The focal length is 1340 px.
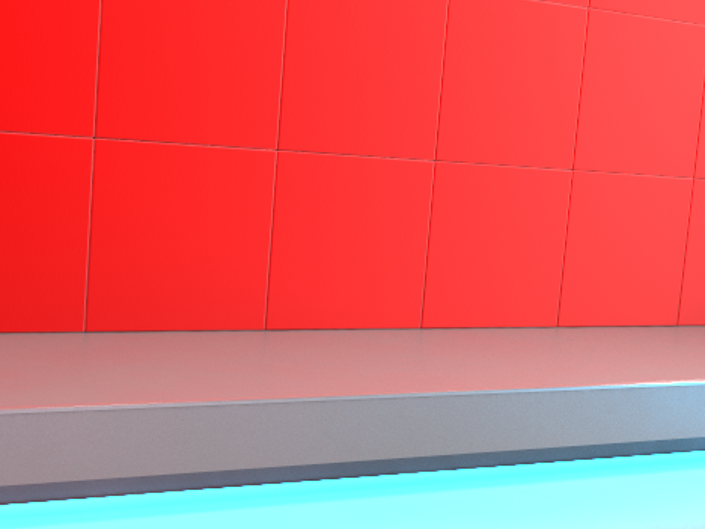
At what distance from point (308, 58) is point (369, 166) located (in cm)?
36

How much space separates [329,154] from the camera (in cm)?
376

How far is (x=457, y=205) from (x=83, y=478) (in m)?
1.62

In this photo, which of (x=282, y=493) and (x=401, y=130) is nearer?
(x=282, y=493)

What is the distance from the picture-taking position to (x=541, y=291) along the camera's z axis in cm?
416

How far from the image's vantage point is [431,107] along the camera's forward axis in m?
3.89

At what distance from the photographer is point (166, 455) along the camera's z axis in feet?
9.20

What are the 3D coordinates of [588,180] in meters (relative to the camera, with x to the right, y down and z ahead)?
(0.74, -0.27, 4.18)

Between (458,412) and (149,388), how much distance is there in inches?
28.1

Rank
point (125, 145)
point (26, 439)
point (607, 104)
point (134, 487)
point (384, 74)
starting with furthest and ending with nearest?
1. point (607, 104)
2. point (384, 74)
3. point (125, 145)
4. point (134, 487)
5. point (26, 439)

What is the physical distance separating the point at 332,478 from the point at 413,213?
0.98 metres

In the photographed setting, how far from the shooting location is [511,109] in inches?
158

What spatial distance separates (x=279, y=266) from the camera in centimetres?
374

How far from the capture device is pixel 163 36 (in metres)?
3.51

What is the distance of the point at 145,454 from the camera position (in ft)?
9.14

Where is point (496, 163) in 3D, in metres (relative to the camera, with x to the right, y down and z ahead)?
(0.43, -0.30, 4.02)

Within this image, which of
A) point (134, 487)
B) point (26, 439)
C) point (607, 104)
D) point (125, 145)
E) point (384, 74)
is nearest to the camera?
point (26, 439)

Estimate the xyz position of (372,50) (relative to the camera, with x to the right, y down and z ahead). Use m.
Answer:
(0.06, -0.60, 3.78)

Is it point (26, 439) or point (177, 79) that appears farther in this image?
point (177, 79)

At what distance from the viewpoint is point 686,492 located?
3.30 meters

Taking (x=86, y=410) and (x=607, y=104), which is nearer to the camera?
(x=86, y=410)

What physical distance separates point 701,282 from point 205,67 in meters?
1.89

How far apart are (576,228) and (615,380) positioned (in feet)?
2.92
